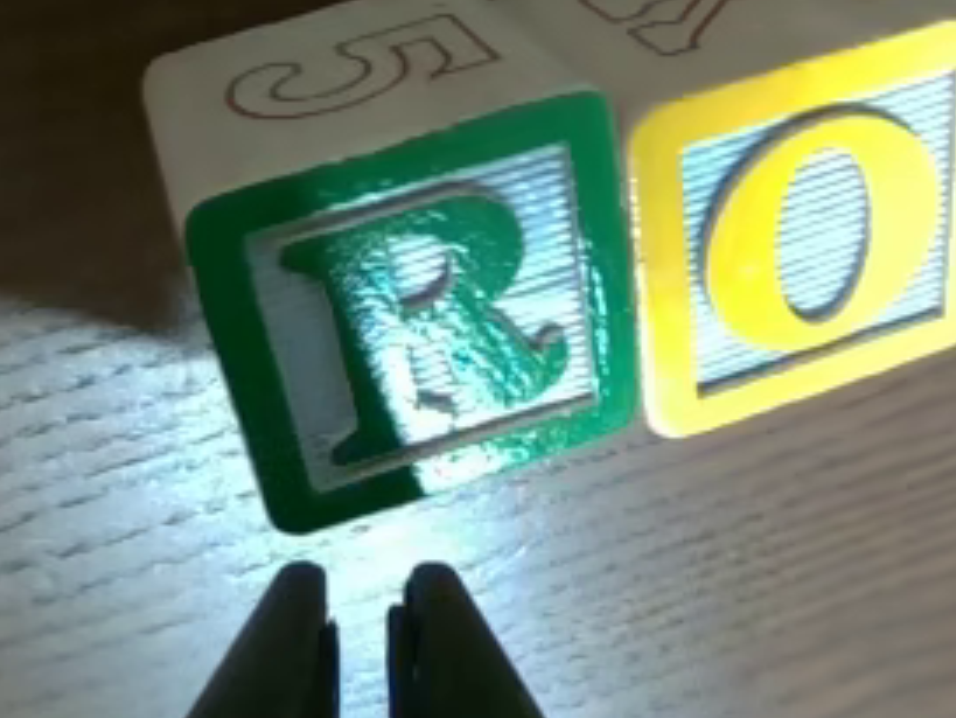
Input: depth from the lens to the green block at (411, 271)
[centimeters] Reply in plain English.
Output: About 8.0 centimetres from the camera.
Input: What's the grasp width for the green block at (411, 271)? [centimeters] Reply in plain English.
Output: Something like 3.1 centimetres.
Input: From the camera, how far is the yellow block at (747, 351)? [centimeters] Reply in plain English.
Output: It's roughly 9.2 centimetres from the lens.
